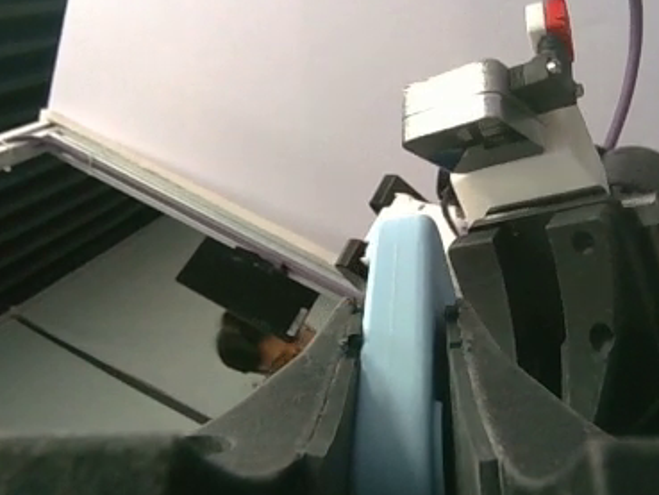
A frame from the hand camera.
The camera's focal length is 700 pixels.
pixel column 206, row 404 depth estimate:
349 cm.
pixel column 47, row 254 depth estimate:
367 cm.
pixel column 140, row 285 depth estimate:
393 cm.
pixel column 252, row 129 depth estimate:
93 cm.
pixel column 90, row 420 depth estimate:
328 cm.
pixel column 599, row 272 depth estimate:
23 cm.
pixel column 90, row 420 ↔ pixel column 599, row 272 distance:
335 cm.
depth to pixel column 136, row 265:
402 cm.
